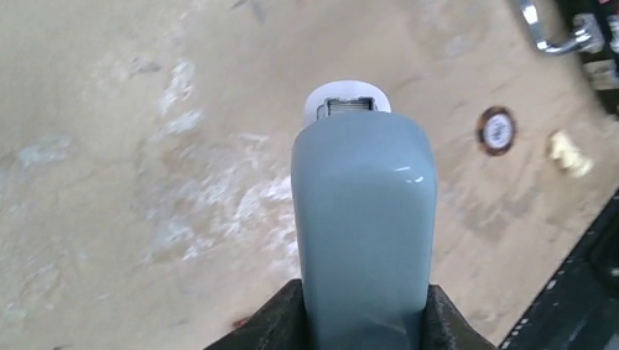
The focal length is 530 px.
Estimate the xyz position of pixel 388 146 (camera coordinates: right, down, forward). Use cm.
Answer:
(1.4, -0.5, 9.6)

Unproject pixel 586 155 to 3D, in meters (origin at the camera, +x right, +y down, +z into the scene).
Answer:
(0.254, -0.019, 0.457)

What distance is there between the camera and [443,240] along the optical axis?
0.401 m

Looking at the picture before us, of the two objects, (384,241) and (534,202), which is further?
(534,202)

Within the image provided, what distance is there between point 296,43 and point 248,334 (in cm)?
26.2

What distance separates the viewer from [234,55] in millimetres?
326

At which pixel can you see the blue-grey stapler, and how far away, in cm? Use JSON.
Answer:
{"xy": [363, 200], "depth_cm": 9.7}

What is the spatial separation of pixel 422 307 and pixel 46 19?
0.837 ft

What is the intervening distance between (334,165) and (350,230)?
14 millimetres

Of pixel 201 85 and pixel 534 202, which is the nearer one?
pixel 201 85

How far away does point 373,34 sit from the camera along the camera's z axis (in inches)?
14.18

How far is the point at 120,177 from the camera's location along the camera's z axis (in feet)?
1.013

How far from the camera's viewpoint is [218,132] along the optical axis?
327 mm

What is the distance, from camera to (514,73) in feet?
1.356

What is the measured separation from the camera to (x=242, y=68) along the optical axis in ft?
1.079

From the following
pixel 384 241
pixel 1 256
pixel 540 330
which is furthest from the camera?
pixel 540 330

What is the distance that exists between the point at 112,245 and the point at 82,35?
111mm

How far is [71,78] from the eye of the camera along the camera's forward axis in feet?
0.971
